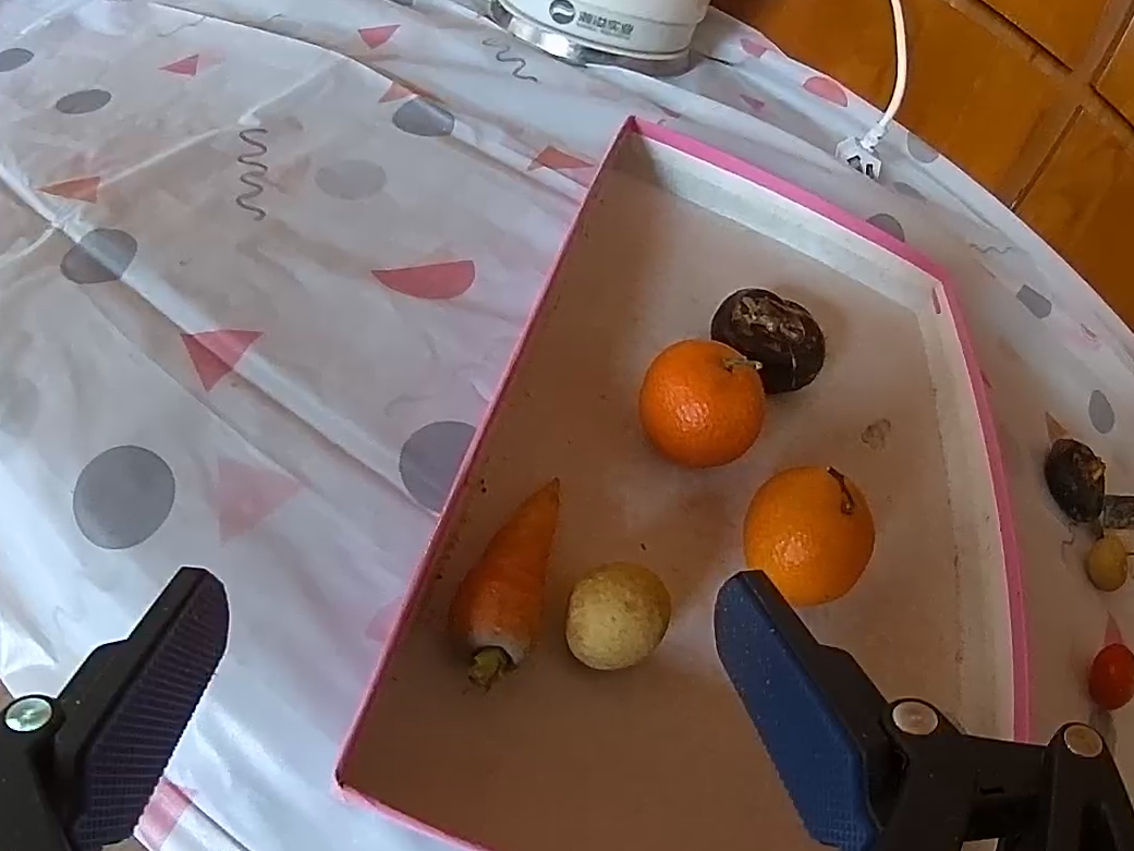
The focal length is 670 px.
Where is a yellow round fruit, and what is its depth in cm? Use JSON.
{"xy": [618, 615], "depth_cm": 14.7}
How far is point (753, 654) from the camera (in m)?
0.10
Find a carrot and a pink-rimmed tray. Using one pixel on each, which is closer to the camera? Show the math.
Carrot: at (511, 576), depth ≈ 15.3 cm
Pink-rimmed tray: at (938, 427), depth ≈ 24.7 cm
Comparison: 15.3 < 24.7
Answer: carrot
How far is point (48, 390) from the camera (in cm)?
18.3
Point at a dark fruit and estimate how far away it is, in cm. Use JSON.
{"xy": [770, 326], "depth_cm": 22.6}
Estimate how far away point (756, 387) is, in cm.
19.0
